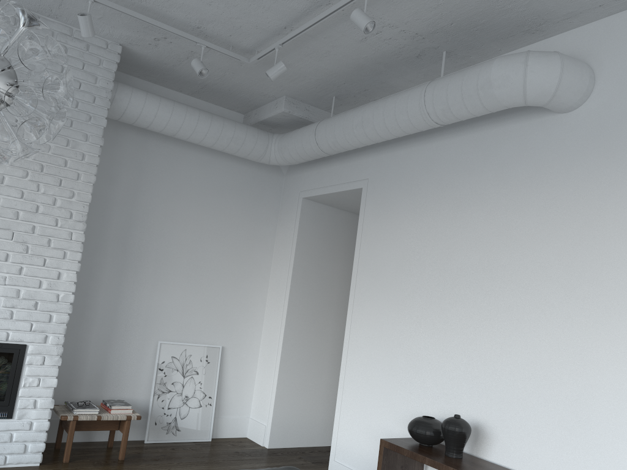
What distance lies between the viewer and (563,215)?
311cm

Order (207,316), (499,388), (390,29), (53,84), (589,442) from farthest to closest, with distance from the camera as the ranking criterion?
(207,316)
(390,29)
(499,388)
(589,442)
(53,84)

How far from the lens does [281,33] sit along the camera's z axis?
3.80m

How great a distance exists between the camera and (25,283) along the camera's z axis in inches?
152

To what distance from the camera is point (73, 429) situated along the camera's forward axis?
13.3ft

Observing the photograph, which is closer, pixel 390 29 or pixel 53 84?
pixel 53 84

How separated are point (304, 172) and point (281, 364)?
1920 mm

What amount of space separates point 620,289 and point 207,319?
11.9ft

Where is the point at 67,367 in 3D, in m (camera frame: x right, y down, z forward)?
(-2.06, 1.11, 4.54)

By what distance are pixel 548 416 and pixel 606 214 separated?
1.14 m

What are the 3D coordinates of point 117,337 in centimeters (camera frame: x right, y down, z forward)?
(-173, 90, 478)

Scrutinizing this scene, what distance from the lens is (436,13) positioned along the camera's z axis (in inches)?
130

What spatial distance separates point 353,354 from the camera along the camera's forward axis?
4376 millimetres

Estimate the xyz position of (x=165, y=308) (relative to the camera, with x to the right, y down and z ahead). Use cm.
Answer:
(-138, 68, 503)

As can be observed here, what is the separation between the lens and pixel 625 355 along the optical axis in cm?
270

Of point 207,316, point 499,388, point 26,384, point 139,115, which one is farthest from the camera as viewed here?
point 207,316

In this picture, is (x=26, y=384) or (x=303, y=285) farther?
(x=303, y=285)

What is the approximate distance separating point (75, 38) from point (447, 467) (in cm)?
391

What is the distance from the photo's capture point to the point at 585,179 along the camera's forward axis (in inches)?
120

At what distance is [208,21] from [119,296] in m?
2.48

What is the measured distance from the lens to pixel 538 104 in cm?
316

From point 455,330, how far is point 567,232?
97 centimetres

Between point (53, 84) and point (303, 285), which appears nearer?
point (53, 84)
